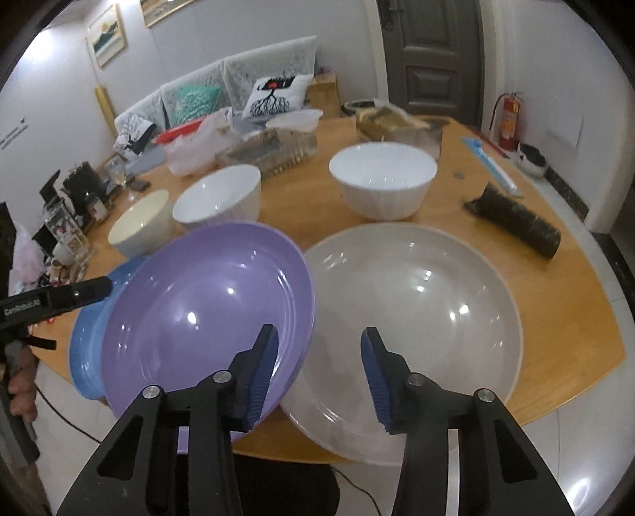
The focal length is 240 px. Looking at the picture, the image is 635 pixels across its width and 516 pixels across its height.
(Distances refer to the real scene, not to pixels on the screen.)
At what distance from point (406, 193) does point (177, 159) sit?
1.565ft

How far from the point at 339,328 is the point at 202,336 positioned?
0.386 feet

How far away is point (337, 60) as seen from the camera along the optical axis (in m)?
1.20

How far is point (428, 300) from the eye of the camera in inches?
7.47

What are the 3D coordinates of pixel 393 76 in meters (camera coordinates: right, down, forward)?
(0.605, -1.509, 1.389)

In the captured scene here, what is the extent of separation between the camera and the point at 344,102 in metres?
1.44

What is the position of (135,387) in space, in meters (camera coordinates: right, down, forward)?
(-0.151, 0.098, 0.144)

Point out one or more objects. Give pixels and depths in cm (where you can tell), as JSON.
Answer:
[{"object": "white plate", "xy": [420, 310], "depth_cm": 18.7}, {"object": "dark roll", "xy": [516, 220], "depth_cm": 20.4}, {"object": "blue plate", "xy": [89, 357]}, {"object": "purple plate", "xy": [206, 313], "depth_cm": 20.1}]

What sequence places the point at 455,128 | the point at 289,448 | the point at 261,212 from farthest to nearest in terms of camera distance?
1. the point at 455,128
2. the point at 261,212
3. the point at 289,448

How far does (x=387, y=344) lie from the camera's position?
0.573 feet

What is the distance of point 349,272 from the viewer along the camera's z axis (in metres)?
0.22

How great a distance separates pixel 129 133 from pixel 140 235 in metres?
1.99

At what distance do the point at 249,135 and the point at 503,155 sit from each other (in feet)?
5.86

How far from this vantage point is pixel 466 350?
15.3cm

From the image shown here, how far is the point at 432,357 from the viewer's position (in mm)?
160

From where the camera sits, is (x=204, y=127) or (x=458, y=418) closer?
(x=458, y=418)

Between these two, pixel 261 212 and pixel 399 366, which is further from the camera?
pixel 261 212

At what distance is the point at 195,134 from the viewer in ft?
1.30
